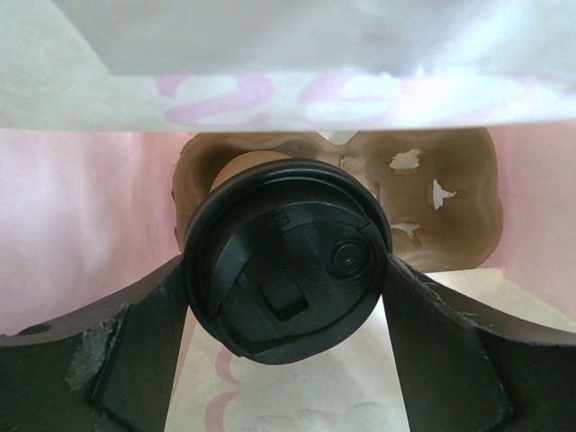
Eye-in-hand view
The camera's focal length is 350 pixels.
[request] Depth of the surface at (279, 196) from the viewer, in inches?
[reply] 5
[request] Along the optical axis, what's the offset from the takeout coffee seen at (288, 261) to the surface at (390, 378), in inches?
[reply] 5
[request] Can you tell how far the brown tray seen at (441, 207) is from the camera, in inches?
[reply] 11
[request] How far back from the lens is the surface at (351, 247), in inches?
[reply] 5
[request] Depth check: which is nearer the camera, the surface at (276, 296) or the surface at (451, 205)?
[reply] surface at (276, 296)
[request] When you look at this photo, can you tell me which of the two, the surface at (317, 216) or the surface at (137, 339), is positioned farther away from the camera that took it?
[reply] surface at (317, 216)
